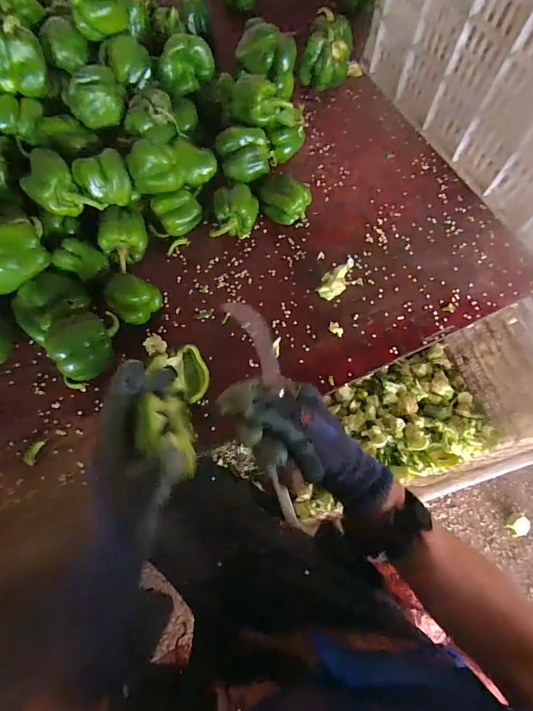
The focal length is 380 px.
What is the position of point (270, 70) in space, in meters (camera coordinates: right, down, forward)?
(0.006, -0.457, 0.613)

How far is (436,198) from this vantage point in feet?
2.01

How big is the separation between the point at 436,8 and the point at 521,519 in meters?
0.89

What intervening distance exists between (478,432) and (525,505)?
0.571 ft

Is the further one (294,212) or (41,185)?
(294,212)

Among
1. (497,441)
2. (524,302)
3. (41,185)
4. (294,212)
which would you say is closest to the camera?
(41,185)

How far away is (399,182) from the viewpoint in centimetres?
62.4

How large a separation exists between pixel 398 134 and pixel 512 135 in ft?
0.62

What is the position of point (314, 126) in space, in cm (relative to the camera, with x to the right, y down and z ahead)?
(8.3, -39.8, 66.5)

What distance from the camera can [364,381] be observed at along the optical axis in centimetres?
82.7

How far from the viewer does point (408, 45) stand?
0.60 meters

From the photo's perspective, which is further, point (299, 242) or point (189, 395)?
point (299, 242)

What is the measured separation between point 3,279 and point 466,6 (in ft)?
2.25

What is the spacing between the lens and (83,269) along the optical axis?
1.696 ft

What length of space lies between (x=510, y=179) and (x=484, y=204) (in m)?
0.05

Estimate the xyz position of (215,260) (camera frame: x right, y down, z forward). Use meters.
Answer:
(-0.076, -0.143, 0.574)

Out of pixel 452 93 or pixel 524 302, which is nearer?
pixel 452 93

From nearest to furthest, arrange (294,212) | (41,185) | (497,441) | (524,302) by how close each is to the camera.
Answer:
(41,185) < (294,212) < (524,302) < (497,441)

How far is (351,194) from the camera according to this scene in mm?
615

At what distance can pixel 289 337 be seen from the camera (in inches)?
20.82

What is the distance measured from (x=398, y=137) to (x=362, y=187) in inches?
5.15

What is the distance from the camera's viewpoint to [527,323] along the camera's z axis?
660 mm

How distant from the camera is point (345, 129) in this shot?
2.192ft
